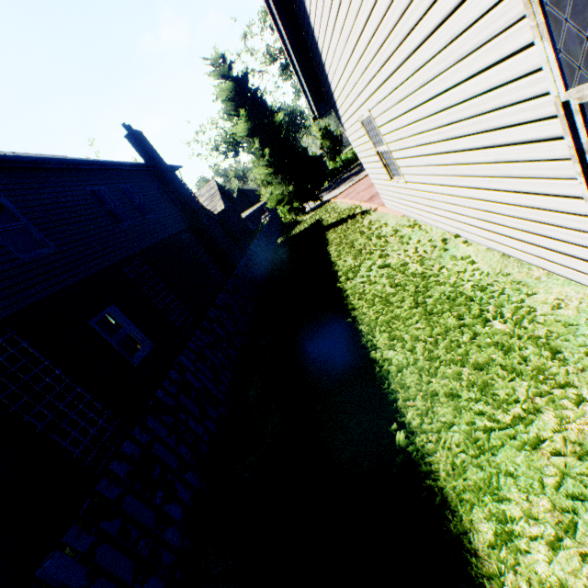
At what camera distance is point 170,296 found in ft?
34.9

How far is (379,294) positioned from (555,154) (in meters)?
2.82

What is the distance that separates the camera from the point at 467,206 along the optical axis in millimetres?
4102

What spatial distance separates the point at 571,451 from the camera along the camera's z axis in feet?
6.23

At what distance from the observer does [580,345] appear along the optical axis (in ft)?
7.88

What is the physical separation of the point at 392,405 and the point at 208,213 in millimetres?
16170

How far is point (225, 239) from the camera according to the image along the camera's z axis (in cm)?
1727

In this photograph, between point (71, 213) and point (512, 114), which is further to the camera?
point (71, 213)

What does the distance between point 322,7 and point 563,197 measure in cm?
466

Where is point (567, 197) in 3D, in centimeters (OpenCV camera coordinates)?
(223, -78, 240)

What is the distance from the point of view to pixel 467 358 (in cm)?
292

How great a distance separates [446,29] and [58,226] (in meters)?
9.49

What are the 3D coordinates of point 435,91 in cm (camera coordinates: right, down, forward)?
(154, -220, 319)

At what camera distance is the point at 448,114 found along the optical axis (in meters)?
3.22

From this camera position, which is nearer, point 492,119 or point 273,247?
point 492,119

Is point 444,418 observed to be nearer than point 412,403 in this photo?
Yes

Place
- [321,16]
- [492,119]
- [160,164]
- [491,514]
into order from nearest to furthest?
[491,514]
[492,119]
[321,16]
[160,164]

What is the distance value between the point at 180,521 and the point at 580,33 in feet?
18.4

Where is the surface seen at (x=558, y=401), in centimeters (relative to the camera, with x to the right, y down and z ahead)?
(194, 79, 215)

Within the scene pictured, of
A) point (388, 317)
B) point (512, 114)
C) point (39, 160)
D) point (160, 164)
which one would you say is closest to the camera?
point (512, 114)

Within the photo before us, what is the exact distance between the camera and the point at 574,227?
8.24 feet

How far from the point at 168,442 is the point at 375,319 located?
10.4ft

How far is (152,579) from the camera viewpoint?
2.67 m
